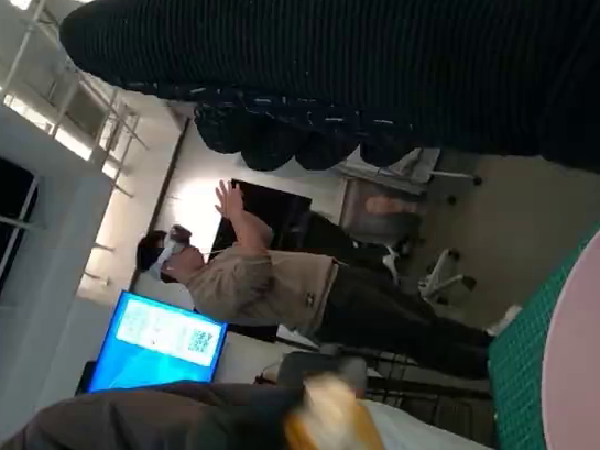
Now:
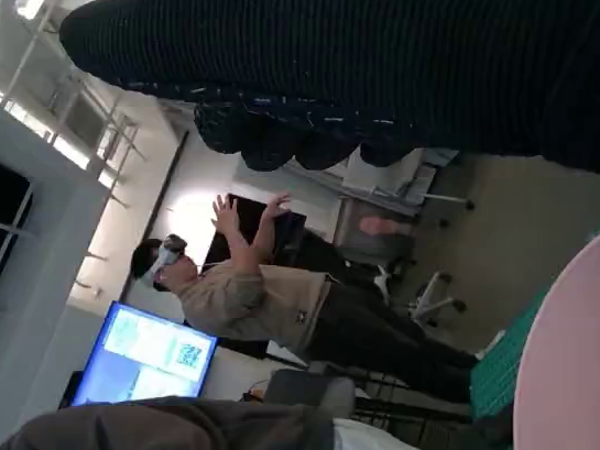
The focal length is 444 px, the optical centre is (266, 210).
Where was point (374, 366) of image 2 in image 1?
[386, 346]
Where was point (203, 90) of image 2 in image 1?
on the gripper
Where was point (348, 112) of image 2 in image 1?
on the gripper
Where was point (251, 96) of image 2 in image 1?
on the gripper
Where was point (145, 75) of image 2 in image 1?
on the gripper
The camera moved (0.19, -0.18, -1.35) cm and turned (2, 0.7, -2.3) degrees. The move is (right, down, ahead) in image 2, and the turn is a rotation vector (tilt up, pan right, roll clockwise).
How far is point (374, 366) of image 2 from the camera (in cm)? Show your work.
In image 1: (386, 346)
Lens distortion: small
Without the rotation = (386, 346) rotated by (-2, -0.7, 2.3) degrees = (376, 367)
Shift in x = 376 - 374 = 2 px, too small to triangulate
Depth ≈ 144.6 cm
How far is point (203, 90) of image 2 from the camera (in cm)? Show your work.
In image 1: it moves with the camera, so can't triangulate
Depth ≈ 8.1 cm
